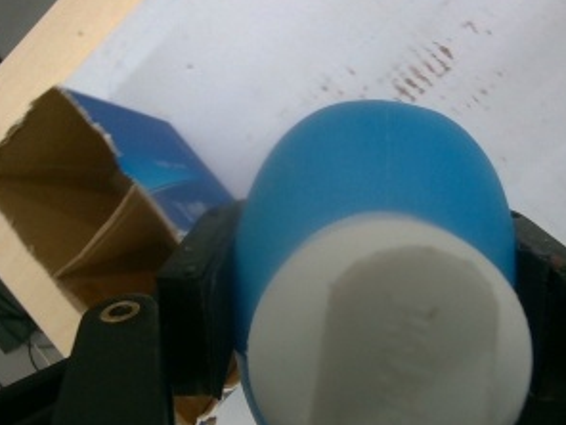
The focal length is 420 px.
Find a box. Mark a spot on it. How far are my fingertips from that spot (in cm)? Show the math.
Where the fingertips would meet: pixel (353, 231), depth ≈ 11.4 cm
Box: pixel (102, 188), depth ≈ 44.3 cm
Ahead = object depth - fingertip depth = 44.3 - 11.4 = 32.9 cm
Right of the fingertips ≈ -24.1 cm
Down from the fingertips ≈ -2.4 cm
Straight-line distance = √(ahead² + right² + down²) = √(32.9² + (-24.1)² + (-2.4)²) = 40.9 cm
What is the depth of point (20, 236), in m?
0.306
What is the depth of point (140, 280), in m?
0.384
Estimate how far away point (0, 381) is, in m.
1.305
